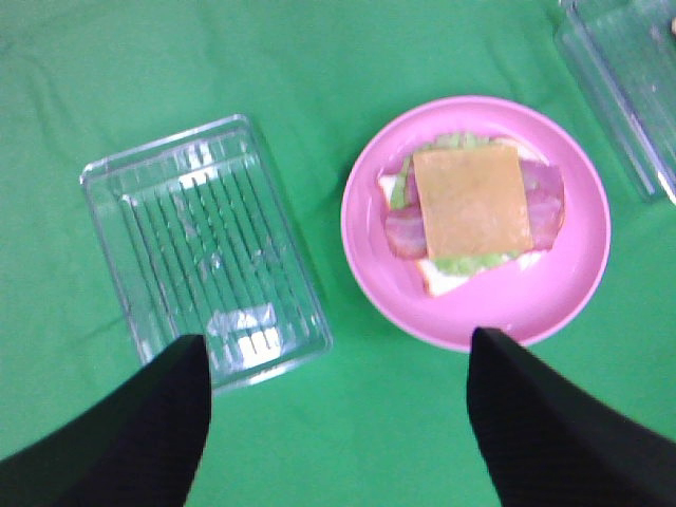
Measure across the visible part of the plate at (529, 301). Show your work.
Actual size ≈ 20.8 cm
Edges: (343, 236), (607, 208)
Size in pixels = √((607 − 343)² + (236 − 208)²) = 265 px
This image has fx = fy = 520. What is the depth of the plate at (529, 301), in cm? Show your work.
Distance = focal length × actual size / size in pixels = 520 × 20.8 / 265 = 40.8 cm
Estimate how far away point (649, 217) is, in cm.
44.2
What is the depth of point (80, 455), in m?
0.072
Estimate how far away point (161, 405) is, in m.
0.090
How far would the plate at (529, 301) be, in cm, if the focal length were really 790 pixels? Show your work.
Distance = focal length × actual size / size in pixels = 790 × 20.8 / 265 = 62.0 cm
